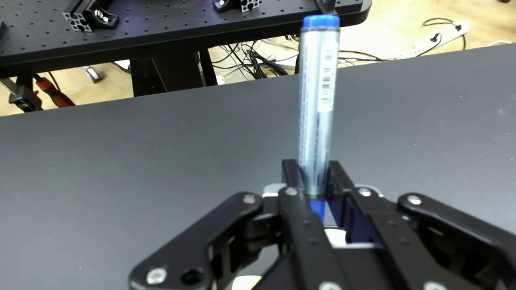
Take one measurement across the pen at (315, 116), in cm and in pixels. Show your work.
Actual size: about 1.7 cm
Endpoints: (299, 116), (333, 118)
Apparent size = sqrt((333 - 299)^2 + (118 - 116)^2) = 34 px
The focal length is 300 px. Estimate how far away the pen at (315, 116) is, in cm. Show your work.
Depth = focal length * actual size / apparent size = 300 * 1.7 / 34 = 15.0 cm
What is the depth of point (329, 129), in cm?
15.3
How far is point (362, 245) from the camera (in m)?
0.098
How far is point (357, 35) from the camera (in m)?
1.590
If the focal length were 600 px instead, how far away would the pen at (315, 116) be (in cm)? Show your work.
Depth = focal length * actual size / apparent size = 600 * 1.7 / 34 = 30.0 cm
